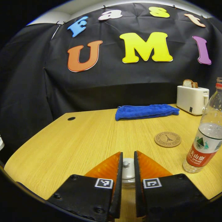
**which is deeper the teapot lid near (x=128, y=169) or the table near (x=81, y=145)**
The table

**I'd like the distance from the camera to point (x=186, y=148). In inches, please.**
7.7 inches

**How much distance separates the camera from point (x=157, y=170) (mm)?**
81 millimeters

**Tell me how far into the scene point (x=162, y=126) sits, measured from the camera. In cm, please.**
35.4 centimeters

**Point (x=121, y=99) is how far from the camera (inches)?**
25.5 inches

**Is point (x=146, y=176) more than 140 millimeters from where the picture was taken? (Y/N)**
N

